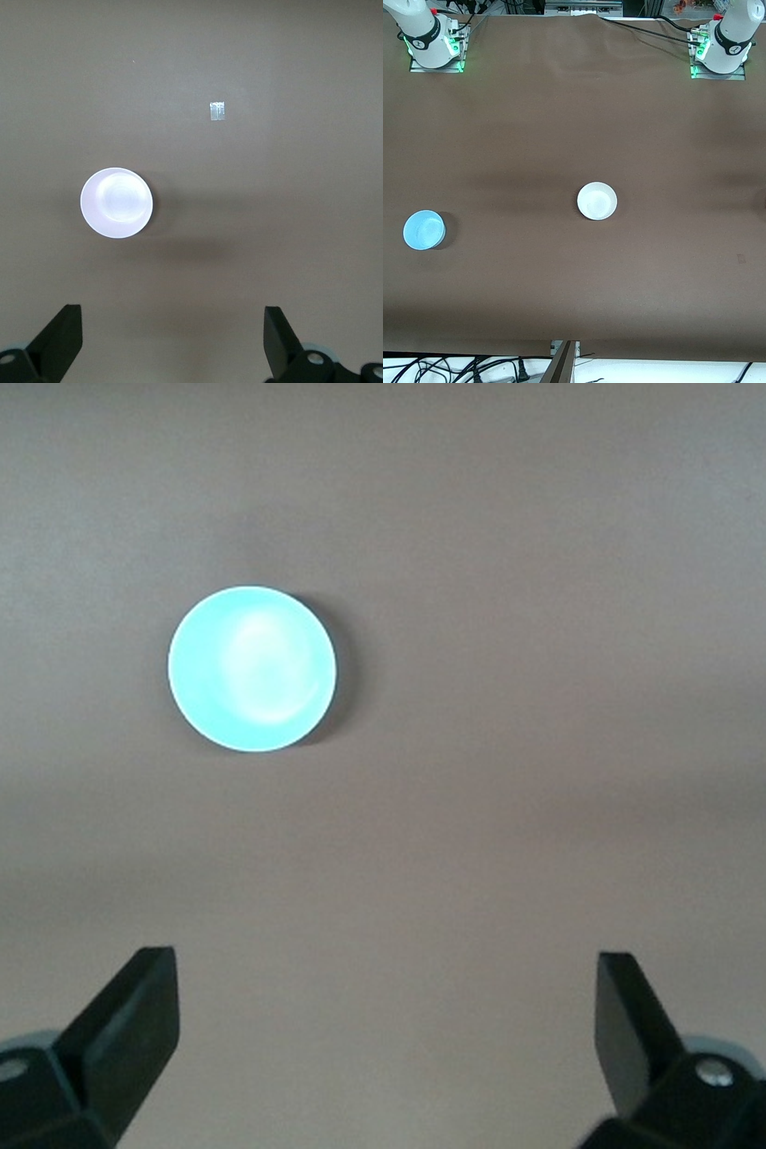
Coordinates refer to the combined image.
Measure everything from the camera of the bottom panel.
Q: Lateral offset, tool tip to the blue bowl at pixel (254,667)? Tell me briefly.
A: Roughly 129mm to the left.
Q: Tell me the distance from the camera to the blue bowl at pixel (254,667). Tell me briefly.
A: Roughly 552mm.
